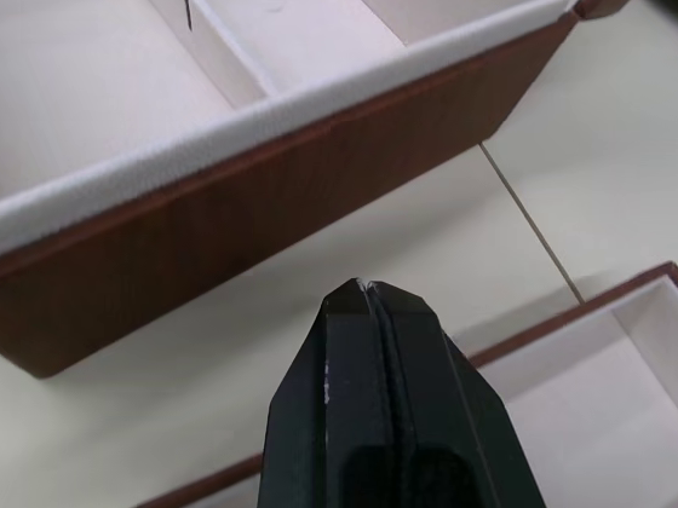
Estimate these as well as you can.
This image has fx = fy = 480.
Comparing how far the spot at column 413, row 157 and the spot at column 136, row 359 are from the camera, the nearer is the spot at column 136, row 359.
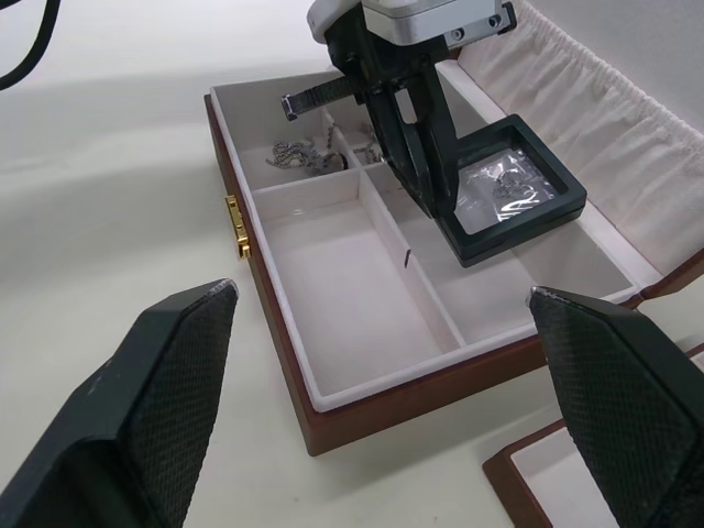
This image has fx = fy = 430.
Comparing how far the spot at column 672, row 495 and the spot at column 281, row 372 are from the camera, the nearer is the spot at column 672, row 495.
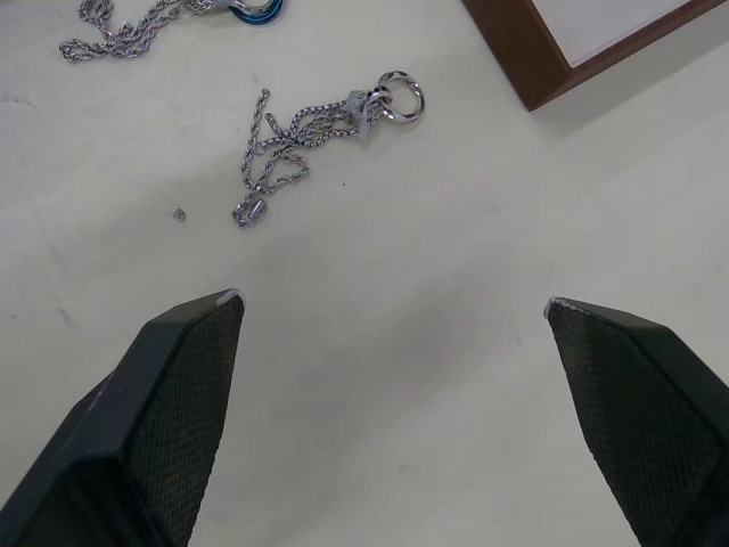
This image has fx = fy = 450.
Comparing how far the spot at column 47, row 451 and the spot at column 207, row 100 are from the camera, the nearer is the spot at column 47, row 451.
